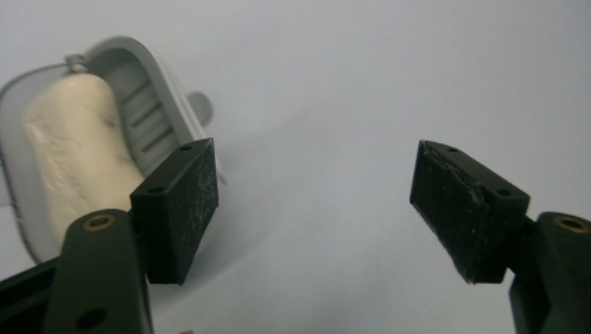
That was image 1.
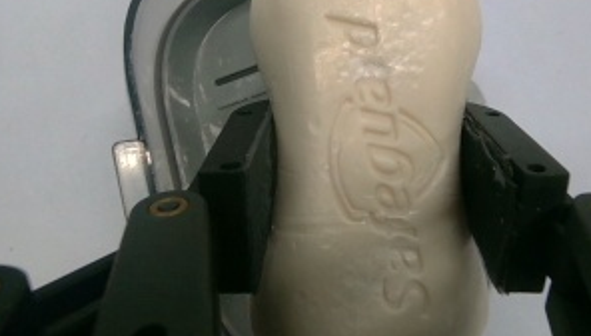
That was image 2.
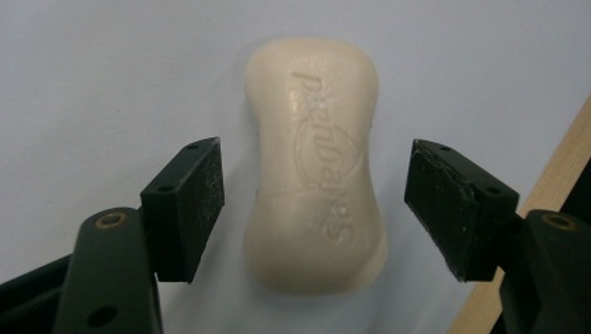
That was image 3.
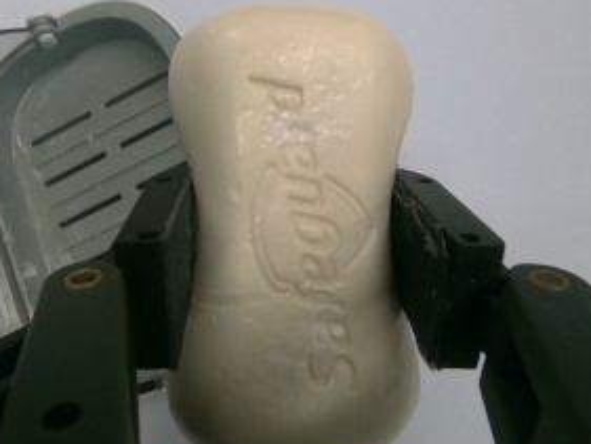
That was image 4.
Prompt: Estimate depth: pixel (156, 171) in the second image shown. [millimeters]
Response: About 107 mm.

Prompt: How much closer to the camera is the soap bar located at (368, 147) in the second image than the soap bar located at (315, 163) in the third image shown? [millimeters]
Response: 25 mm.

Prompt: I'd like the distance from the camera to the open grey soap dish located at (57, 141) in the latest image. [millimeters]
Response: About 152 mm.

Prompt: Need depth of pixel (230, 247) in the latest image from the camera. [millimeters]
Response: About 79 mm.

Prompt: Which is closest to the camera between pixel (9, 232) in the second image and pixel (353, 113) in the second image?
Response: Pixel (353, 113) in the second image.

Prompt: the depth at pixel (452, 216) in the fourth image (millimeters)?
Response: About 81 mm.

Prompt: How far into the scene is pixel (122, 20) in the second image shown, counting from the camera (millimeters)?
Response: About 169 mm.

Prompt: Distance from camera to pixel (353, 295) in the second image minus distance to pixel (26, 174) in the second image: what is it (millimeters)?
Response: About -86 mm.

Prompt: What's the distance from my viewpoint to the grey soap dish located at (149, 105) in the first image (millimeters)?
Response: About 168 mm.

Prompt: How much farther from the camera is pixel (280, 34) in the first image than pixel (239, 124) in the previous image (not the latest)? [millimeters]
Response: 110 mm.

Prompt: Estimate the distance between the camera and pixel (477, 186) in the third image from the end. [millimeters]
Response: About 81 mm.

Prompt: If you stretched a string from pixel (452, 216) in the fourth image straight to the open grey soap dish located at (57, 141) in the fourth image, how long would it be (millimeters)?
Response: About 133 mm.

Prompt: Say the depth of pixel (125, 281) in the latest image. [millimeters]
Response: About 68 mm.

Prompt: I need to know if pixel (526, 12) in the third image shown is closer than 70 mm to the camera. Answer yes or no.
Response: No.

